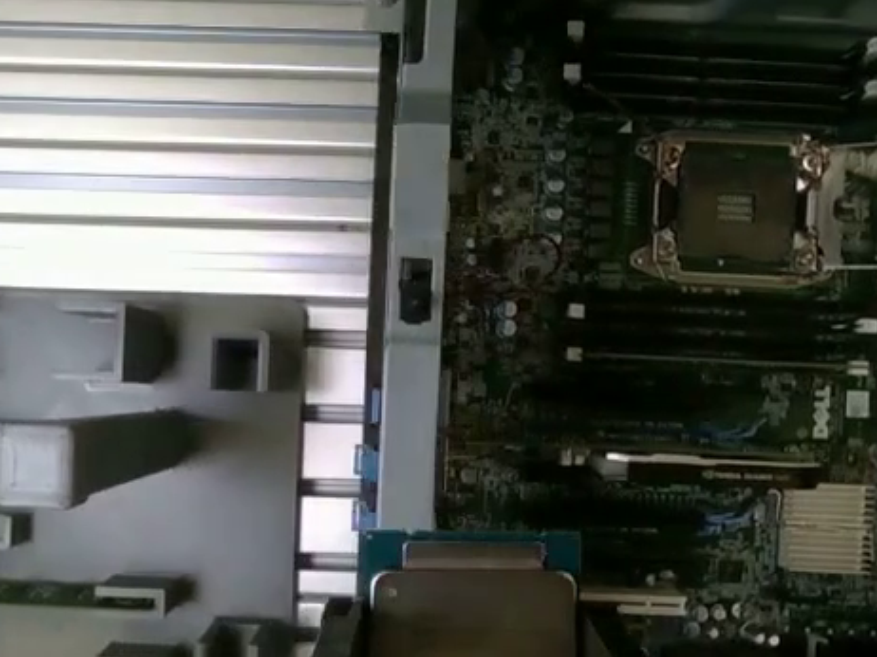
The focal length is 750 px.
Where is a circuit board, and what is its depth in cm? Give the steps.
Position in the image: (729, 268)
Endpoints: (722, 639), (744, 36)
Size in the image = sqrt((744 - 722)^2 + (639 - 36)^2) = 603 px
Real size ≈ 30.4 cm
Depth = focal length * real size / size in the image = 750 * 30.4 / 603 = 37.8 cm
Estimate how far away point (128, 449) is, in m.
0.320
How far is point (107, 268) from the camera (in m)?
0.396
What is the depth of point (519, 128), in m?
0.375
